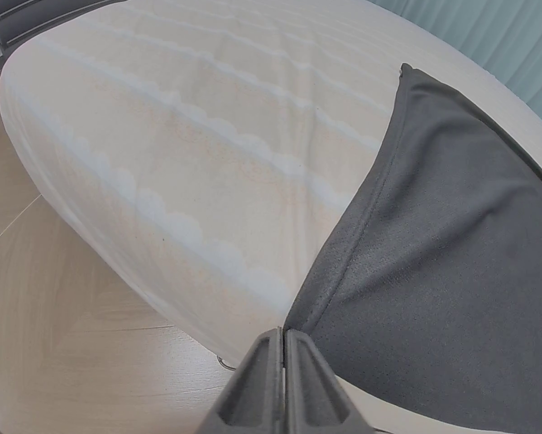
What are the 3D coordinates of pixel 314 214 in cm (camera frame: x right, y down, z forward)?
(2.7, -0.1, 14.3)

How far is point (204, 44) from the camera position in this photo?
235 millimetres

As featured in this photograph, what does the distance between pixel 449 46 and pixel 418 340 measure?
1.258 meters

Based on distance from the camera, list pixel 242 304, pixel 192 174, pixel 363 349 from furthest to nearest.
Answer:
pixel 192 174
pixel 242 304
pixel 363 349

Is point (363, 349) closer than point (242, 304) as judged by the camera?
Yes

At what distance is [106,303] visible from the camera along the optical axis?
0.457m

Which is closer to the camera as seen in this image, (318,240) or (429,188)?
(318,240)

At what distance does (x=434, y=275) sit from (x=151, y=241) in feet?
0.569

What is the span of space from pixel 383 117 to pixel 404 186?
0.105 metres

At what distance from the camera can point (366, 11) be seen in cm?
62.4

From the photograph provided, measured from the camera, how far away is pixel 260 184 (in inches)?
5.81

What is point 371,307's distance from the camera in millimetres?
111

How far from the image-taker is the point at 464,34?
885 millimetres

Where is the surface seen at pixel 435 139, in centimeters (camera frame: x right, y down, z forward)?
(16.2, -7.7, 19.4)

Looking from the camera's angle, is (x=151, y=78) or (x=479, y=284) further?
(x=151, y=78)

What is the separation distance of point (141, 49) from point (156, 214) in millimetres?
219

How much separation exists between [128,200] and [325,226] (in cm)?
12.5

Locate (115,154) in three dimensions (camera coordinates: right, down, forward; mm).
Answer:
(-109, -43, 145)

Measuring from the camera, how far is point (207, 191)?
140 millimetres

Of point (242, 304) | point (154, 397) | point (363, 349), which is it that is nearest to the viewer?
point (363, 349)

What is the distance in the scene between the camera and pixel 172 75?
0.192 metres

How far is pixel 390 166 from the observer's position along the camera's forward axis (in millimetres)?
170

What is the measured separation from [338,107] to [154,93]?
168 millimetres
